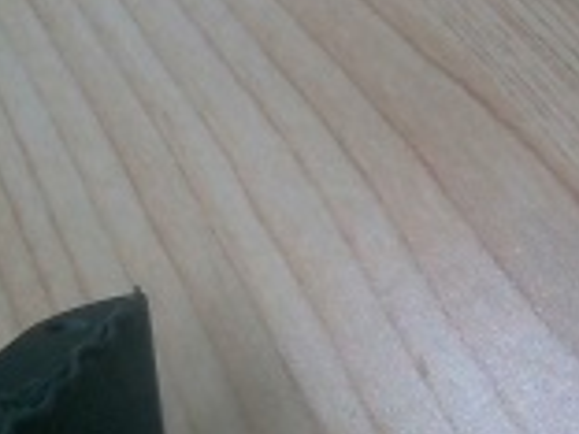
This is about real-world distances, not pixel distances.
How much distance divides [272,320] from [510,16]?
0.210ft

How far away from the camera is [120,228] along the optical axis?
121 mm

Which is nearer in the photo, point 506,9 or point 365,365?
point 365,365

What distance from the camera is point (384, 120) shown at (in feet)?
0.406

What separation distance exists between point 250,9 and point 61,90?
1.28 inches

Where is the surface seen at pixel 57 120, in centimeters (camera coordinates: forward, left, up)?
(13.4, 3.4, 1.4)

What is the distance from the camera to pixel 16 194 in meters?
0.128

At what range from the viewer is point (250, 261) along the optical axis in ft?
0.375

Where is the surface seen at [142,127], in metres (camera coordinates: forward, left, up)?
(0.131, 0.021, 0.013)

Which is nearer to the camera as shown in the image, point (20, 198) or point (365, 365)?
point (365, 365)

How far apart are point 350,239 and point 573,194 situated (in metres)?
0.032

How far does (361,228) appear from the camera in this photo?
0.114 metres

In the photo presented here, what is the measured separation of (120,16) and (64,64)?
0.041 feet

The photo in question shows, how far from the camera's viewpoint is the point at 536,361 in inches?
3.90

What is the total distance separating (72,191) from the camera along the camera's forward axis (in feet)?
0.414

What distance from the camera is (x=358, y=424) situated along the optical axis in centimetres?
9.9

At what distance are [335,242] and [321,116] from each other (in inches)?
0.89

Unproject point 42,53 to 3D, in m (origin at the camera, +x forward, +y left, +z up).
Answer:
(0.142, 0.038, 0.026)

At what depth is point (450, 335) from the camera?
10.3 centimetres
